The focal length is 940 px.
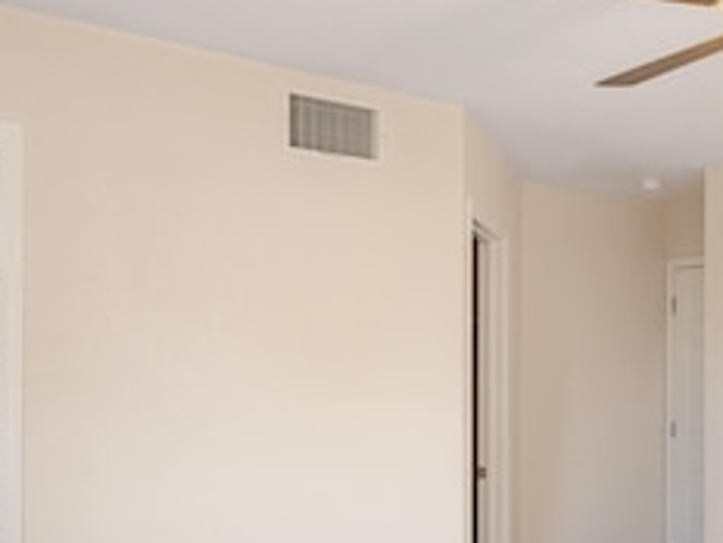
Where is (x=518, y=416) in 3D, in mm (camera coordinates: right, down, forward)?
(818, 754, 4851)

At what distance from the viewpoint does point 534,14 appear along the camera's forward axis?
2765 mm

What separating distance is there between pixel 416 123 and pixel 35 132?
127 cm

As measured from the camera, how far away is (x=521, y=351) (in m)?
4.95

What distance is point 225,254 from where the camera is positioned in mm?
3382

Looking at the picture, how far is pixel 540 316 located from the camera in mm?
5020

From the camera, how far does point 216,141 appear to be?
340cm

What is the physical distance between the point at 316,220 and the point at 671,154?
70.0 inches

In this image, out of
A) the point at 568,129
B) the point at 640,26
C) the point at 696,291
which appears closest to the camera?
the point at 640,26

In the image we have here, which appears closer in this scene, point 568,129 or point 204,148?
point 204,148

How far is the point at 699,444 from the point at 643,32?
10.1 ft

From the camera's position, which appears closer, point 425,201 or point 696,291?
point 425,201

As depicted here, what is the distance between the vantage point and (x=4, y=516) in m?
3.04

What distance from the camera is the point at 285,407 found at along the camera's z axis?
3419 mm

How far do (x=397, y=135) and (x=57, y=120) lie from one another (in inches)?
44.2

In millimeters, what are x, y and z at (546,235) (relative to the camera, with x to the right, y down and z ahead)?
(1011, -198, 5094)

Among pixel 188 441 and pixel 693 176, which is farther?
pixel 693 176

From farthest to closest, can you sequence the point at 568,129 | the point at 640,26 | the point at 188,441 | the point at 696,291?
1. the point at 696,291
2. the point at 568,129
3. the point at 188,441
4. the point at 640,26

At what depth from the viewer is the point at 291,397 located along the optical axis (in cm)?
343

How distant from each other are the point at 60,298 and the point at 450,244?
4.44 feet

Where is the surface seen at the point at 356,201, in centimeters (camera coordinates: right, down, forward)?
(1, -25, 360)

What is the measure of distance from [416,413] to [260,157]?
107 centimetres

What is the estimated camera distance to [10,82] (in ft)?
10.4
